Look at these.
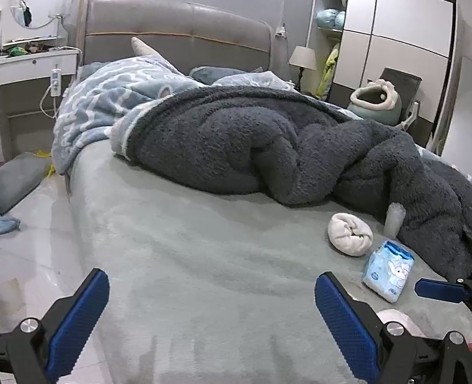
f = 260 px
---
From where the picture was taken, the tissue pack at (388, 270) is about 28.0 cm away.
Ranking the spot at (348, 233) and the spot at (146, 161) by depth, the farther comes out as the spot at (146, 161).
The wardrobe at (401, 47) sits 159.7 cm from the camera.
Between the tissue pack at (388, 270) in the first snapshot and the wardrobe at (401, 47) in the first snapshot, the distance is 223.4 cm.
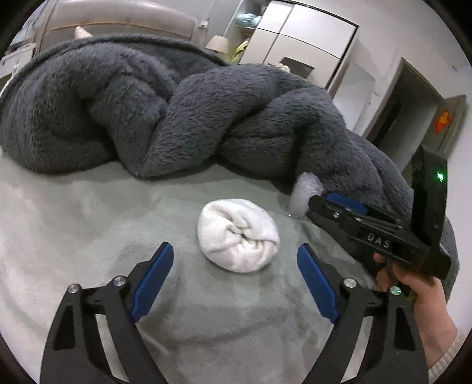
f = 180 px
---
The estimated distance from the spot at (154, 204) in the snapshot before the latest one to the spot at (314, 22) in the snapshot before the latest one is 276.2 cm.
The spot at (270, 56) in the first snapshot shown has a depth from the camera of 199.9 cm.
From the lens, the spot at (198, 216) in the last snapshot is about 17.7 cm away.
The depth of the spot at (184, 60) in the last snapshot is 25.3 cm.
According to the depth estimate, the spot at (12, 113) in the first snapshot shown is 108.7 cm from the camera.
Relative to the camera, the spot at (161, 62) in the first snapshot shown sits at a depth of 110.3 cm.
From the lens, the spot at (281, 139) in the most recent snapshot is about 20.2 cm away.
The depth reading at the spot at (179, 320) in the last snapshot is 9.7 cm.
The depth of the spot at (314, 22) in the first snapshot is 222.0 cm.
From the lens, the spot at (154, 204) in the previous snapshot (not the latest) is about 36.4 cm away.
